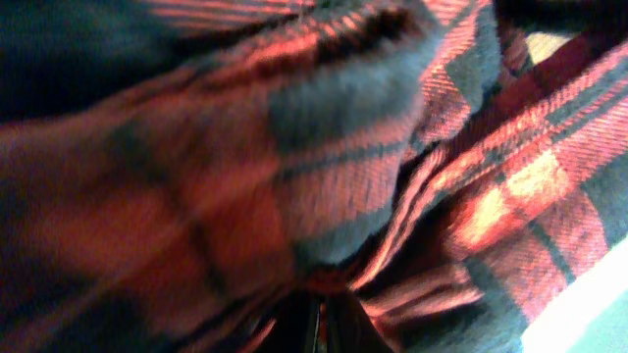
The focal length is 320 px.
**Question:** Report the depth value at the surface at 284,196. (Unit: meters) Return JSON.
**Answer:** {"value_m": 0.107}

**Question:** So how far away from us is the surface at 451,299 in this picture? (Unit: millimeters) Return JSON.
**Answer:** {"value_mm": 127}

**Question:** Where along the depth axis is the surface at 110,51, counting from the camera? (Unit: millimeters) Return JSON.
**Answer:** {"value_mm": 97}

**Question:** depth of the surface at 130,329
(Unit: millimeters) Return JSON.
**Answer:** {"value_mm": 100}

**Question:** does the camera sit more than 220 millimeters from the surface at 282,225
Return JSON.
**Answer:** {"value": false}

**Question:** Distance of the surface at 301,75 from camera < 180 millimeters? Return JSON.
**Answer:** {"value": true}

